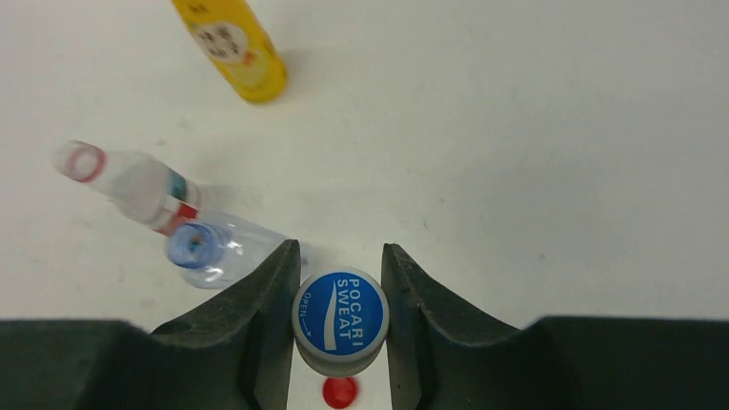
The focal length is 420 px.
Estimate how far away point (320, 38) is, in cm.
49.7
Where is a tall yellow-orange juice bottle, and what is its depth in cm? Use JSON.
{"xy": [229, 35], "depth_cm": 37.9}
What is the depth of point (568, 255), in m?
0.38
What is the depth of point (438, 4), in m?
0.47
